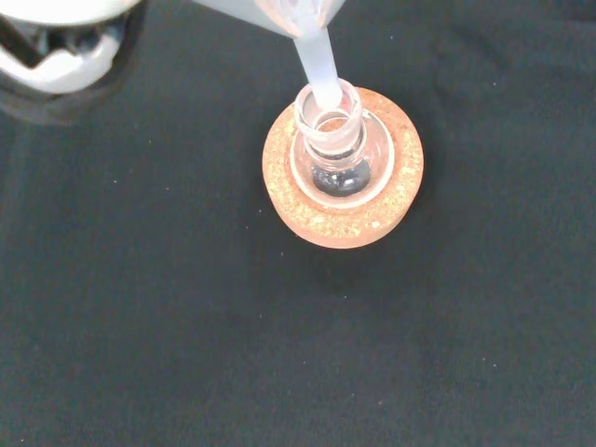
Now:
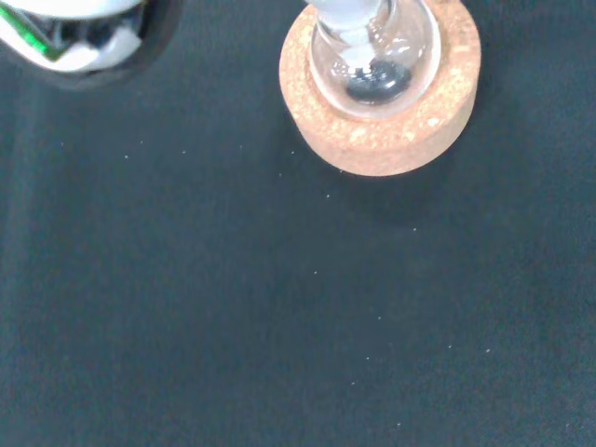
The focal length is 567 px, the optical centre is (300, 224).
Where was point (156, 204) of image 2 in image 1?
[136, 229]
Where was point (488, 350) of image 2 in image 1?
[380, 402]
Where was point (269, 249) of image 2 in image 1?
[227, 288]
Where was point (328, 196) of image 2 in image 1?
[282, 254]
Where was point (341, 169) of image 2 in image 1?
[297, 235]
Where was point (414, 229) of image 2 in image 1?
[345, 297]
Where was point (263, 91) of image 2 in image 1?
[244, 151]
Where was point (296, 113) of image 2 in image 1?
[271, 190]
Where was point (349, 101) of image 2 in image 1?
[314, 189]
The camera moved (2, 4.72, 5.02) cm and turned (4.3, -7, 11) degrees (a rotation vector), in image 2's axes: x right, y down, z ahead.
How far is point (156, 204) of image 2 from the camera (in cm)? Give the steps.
Match in image 1: (136, 229)
Lens distortion: small
With the camera's turn undone = (136, 229) rotated by (-4.3, 7, -11) degrees = (216, 295)
Parallax in y = 295 - 204 = 91 px
Pixels from centre = 295 - 224 = 71 px
Depth = (focal length * move down - pixels from centre * move ahead) / parallax = (567 * 4.72 - 71 * 5.02) / 91 = (2676.24 - 356.42) / 91 = 2319.82 / 91 = 25.5 cm
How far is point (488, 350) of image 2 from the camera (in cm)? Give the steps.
Match in image 1: (380, 402)
Lens distortion: small
With the camera's turn undone = (380, 402) rotated by (-4.3, 7, -11) degrees = (494, 429)
Parallax in y = 429 - 350 = 79 px
Pixels from centre = 429 - 224 = 205 px
Depth = (focal length * move down - pixels from centre * move ahead) / parallax = (567 * 4.72 - 205 * 5.02) / 79 = (2676.24 - 1029.1) / 79 = 1647.14 / 79 = 20.8 cm
